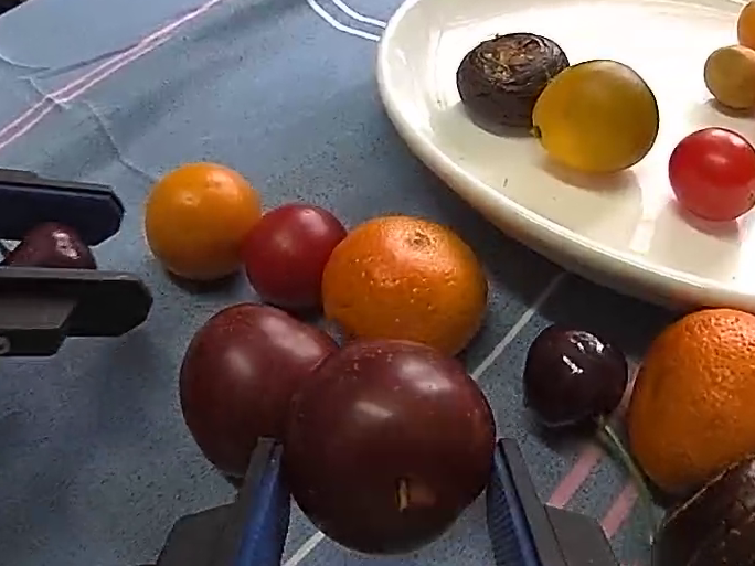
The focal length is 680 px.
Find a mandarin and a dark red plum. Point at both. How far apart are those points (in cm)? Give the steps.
Mandarin: pixel (405, 284), depth: about 16.6 cm
Dark red plum: pixel (389, 444), depth: about 10.6 cm
Offset in the image plane: about 2.6 cm
Depth offset = 16.6 - 10.6 = 6.0 cm
Total distance = sqrt(offset in the image plane^2 + depth offset^2) = sqrt(2.6^2 + 6.0^2) = 6.5 cm
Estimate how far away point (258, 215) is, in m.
0.20
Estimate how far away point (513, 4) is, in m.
0.30
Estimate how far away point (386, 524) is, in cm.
10.8
